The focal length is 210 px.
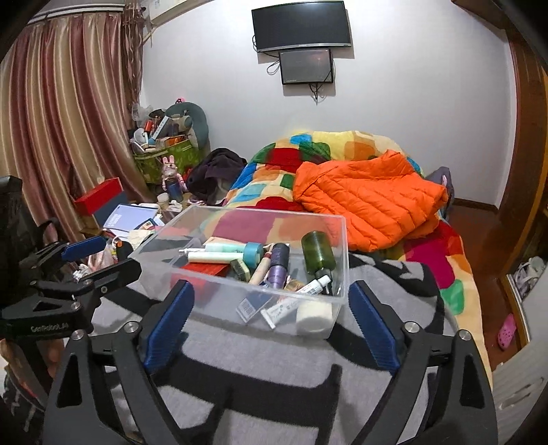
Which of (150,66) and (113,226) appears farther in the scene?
(150,66)

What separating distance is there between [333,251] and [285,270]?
75mm

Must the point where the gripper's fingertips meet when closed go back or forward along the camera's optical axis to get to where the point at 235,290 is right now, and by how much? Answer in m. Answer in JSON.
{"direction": "forward", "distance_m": 0.064}

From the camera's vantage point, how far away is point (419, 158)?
140.7cm

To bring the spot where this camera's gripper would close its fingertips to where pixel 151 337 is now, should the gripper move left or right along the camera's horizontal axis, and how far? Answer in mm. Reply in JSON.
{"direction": "left", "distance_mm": 42}

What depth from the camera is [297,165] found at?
0.838m

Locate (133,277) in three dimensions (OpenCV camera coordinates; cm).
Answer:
(-10.8, 4.0, 14.0)

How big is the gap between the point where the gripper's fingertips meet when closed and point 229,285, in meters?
0.075

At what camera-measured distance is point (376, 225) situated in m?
0.460

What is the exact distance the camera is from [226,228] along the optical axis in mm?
358

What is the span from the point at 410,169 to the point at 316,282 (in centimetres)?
59.8

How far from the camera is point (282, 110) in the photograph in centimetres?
156.1

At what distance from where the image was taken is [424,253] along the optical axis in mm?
445

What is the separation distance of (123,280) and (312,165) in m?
0.754

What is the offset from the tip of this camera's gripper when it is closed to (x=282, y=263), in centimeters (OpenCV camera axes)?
(1.6, 1.2, 15.1)

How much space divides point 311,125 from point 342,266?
1639 millimetres

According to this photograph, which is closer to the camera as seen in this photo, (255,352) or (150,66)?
(255,352)

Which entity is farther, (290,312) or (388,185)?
(388,185)

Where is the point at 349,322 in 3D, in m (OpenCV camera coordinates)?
(0.095, 0.112, 0.219)

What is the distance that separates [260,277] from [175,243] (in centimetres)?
14.7

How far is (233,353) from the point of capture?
0.195m

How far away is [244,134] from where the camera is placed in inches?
69.65

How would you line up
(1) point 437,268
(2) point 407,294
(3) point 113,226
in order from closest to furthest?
(2) point 407,294
(1) point 437,268
(3) point 113,226

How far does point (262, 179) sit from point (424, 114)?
1508 mm

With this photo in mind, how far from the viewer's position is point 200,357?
0.188m

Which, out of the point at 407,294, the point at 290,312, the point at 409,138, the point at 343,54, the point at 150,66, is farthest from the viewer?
the point at 150,66

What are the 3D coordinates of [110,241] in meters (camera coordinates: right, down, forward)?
(-0.704, 0.063, 0.746)
